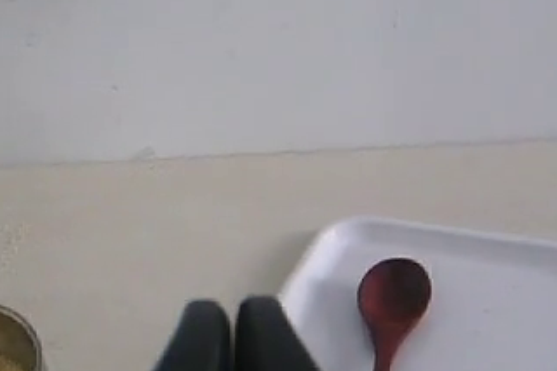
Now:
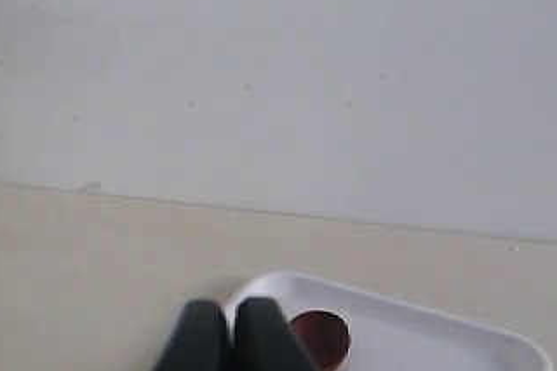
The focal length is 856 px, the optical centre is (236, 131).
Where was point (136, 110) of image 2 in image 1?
[174, 70]
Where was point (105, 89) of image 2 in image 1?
[139, 54]
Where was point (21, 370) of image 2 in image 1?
[102, 364]
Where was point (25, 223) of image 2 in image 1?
[83, 204]
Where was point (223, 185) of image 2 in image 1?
[276, 131]
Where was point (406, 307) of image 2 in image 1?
[485, 237]
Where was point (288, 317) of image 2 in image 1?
[362, 267]
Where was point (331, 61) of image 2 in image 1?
out of view
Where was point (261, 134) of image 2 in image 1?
[307, 75]
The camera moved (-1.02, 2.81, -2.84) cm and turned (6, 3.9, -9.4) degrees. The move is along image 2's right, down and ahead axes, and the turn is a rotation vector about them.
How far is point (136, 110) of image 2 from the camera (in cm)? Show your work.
Match in image 1: (174, 70)
Lens distortion: small
With the camera's turn undone = (174, 70) rotated by (-6, -3.9, 9.4) degrees = (119, 145)
Disparity in y = 145 - 110 = 35 px
Pixels from centre = 145 - 131 = 14 px
Depth = (focal length · move down - pixels from centre · move ahead) / disparity = (856 · 2.81 - 14 · (-2.84)) / 35 = (2405.36 - (-39.76)) / 35 = 2445.12 / 35 = 69.9 cm
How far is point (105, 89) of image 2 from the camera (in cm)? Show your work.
Match in image 1: (139, 54)
Lens distortion: small
With the camera's turn undone = (139, 54) rotated by (-6, -3.9, 9.4) degrees = (87, 124)
Disparity in y = 124 - 89 = 35 px
Pixels from centre = 124 - 131 = -7 px
Depth = (focal length · move down - pixels from centre · move ahead) / disparity = (856 · 2.81 - (-7) · (-2.84)) / 35 = (2405.36 - 19.88) / 35 = 2385.48 / 35 = 68.2 cm
